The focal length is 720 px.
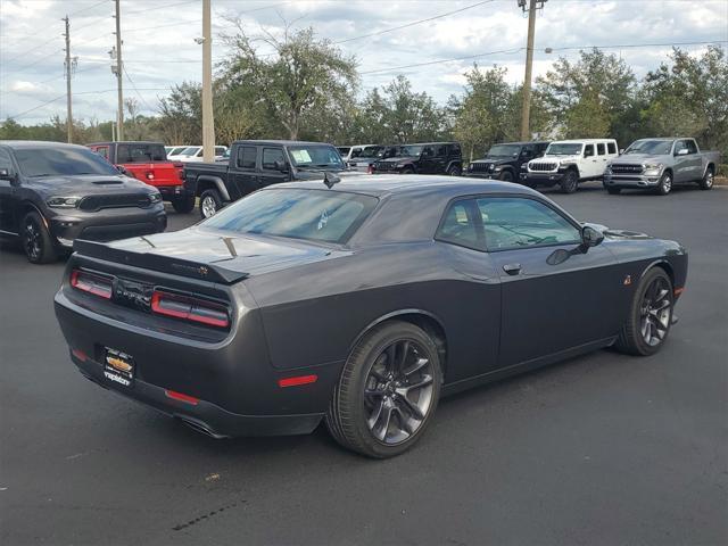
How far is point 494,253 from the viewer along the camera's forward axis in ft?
15.1

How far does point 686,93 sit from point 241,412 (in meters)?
35.6

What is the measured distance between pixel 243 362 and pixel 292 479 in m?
0.75

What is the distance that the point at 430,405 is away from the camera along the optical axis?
4109 mm

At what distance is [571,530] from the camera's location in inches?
127

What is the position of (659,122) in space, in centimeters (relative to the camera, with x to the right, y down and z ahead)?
(1393, -711, 3388)

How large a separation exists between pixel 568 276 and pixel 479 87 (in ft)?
135

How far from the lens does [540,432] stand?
14.1 feet

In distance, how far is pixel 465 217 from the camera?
4.62 m

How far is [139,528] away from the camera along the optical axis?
319 cm

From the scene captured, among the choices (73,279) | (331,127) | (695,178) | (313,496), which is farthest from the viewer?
(331,127)

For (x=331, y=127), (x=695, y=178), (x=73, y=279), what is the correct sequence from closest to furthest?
(x=73, y=279) → (x=695, y=178) → (x=331, y=127)

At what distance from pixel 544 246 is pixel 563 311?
468mm

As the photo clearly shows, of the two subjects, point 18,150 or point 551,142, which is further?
point 551,142

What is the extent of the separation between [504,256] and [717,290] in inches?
208

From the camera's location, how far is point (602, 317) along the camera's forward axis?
536 centimetres

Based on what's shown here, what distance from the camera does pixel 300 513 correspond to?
333 cm

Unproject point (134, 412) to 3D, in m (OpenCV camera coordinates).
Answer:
(-1.46, 0.88, 4.56)

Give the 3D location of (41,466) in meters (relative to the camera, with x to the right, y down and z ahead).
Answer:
(-1.71, 1.03, 3.81)

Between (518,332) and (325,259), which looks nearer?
(325,259)

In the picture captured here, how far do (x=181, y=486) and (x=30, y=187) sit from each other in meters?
7.93

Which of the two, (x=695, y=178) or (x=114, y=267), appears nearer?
(x=114, y=267)

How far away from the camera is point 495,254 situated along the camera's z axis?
15.1ft
